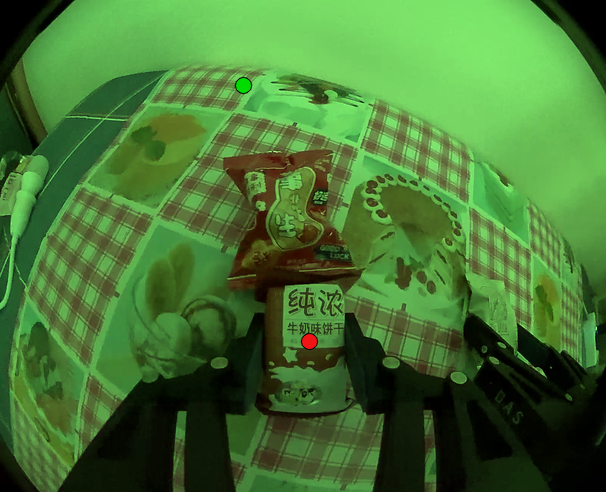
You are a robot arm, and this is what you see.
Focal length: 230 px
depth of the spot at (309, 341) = 0.104m
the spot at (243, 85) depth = 0.185m
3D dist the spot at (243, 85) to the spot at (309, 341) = 0.241m
